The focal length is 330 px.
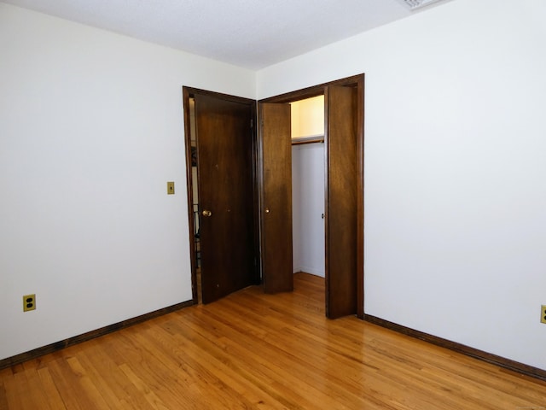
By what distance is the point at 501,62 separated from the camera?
2018mm

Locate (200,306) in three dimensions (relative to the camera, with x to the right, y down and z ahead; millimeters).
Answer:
(-711, 985, 3180)

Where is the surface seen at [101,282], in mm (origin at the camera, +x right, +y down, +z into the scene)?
(-1370, 618, 2613)

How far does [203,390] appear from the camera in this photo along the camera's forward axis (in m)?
1.93

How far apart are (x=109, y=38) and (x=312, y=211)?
2.67 metres

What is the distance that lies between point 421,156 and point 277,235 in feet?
5.31

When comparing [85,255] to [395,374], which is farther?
[85,255]

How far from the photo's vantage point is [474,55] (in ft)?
6.93

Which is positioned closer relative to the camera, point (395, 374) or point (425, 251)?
point (395, 374)

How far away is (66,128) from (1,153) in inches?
17.0

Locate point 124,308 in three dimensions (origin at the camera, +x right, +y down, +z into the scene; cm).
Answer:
(-125, 87, 275)

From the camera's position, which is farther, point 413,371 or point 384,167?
point 384,167

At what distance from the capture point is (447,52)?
2.22 metres

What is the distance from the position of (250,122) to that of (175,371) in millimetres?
2516

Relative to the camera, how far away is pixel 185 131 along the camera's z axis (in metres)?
3.08

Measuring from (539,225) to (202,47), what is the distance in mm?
2862

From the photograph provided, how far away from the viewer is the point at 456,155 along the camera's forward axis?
2.23 metres

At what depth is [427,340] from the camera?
2.43 m

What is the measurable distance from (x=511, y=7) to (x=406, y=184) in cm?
123

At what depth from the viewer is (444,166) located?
7.51 ft

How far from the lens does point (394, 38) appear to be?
2484mm
